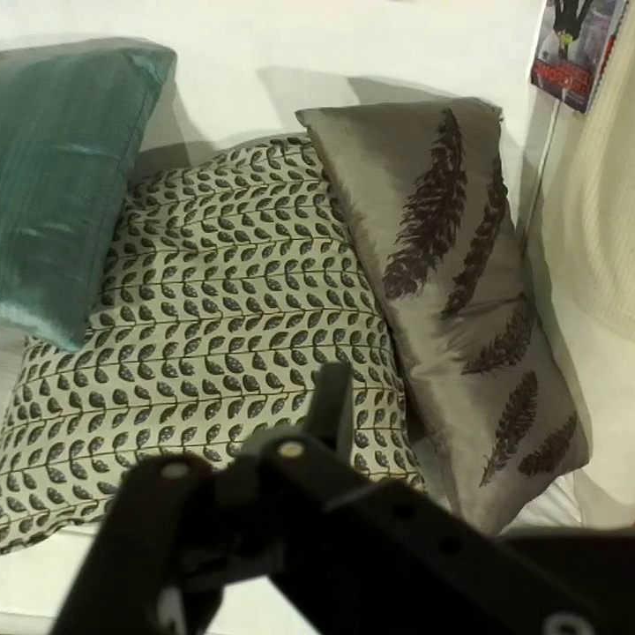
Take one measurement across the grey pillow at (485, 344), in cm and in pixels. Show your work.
Real span ≈ 46.5 cm
Opposite edges: (395, 103), (541, 492)
Span in pixels = sqrt((541 - 395)^2 + (492 - 103)^2) = 415 px
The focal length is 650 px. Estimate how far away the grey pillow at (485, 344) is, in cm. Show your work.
Distance = focal length * real span / span in pixels = 650 * 46.5 / 415 = 72.8 cm
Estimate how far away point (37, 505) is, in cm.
59.1
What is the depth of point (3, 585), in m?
0.738
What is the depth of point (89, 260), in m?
0.600
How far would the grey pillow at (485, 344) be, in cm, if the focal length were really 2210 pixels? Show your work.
Distance = focal length * real span / span in pixels = 2210 * 46.5 / 415 = 247.6 cm
